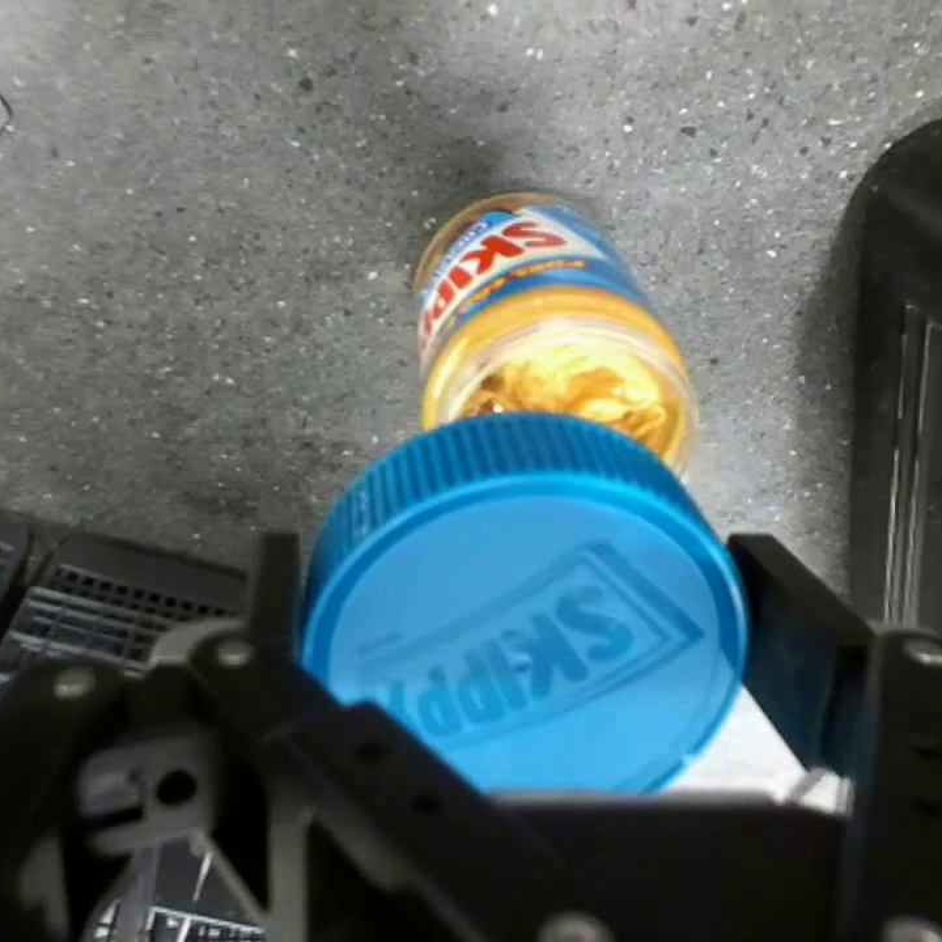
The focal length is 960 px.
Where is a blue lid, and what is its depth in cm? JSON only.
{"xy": [529, 610], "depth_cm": 14.6}
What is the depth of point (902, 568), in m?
0.351
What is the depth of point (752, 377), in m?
0.370
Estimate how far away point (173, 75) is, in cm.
32.2
